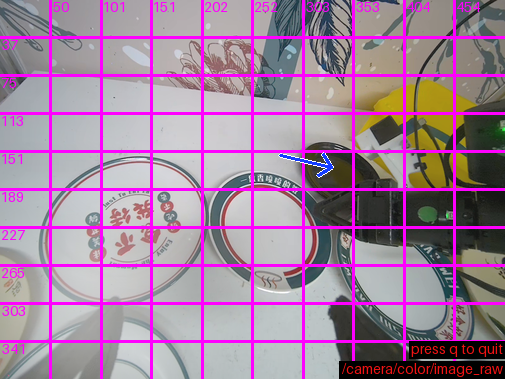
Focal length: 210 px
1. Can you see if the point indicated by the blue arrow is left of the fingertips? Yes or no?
no
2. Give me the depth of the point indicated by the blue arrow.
41.5 centimetres, roughly.
